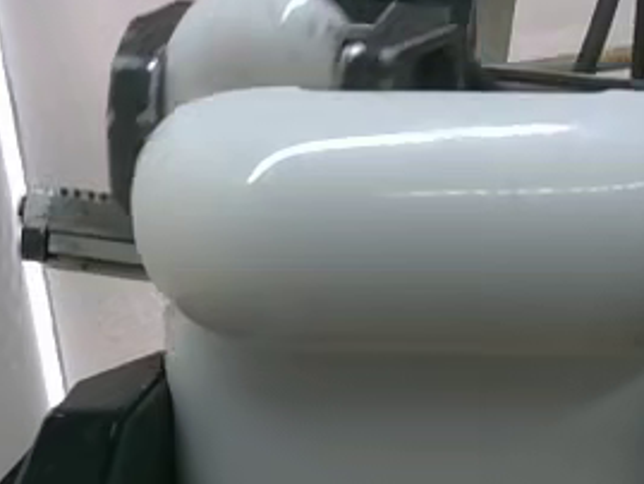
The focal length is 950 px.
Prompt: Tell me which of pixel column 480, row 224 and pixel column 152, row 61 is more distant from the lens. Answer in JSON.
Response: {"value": "pixel column 152, row 61"}

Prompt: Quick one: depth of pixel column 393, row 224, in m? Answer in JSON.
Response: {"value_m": 0.069}

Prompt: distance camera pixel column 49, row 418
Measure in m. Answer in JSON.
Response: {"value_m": 0.080}

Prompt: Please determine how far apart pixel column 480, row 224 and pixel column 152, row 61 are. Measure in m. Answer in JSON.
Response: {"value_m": 0.076}

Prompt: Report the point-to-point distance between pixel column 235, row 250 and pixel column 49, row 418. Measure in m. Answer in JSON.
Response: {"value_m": 0.025}

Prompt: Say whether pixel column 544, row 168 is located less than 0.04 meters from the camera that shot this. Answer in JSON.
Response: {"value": false}

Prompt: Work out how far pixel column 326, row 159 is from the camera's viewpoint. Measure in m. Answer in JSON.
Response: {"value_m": 0.070}

